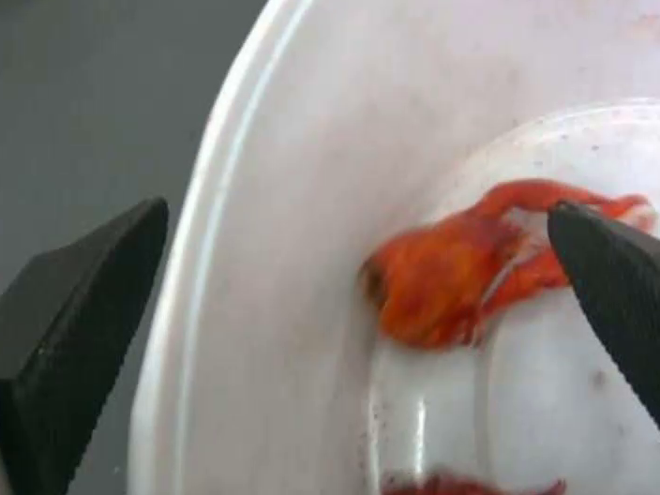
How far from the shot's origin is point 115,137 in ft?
0.682

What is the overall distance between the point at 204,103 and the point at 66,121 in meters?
0.064

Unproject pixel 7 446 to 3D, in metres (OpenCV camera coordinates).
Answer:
(-0.050, 0.023, 0.071)

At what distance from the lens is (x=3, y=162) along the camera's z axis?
0.194 meters

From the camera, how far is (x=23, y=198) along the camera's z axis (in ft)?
0.615

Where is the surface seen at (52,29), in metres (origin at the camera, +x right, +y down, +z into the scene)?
(-0.150, -0.088, 0.236)

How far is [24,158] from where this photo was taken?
0.197m

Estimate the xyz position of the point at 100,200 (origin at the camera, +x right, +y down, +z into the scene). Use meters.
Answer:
(-0.098, -0.015, 0.192)

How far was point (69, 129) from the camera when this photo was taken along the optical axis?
20.7cm

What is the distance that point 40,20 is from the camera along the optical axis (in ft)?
0.782

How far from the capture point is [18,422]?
0.228ft

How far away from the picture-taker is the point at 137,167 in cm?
20.1

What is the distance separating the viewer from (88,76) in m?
0.223
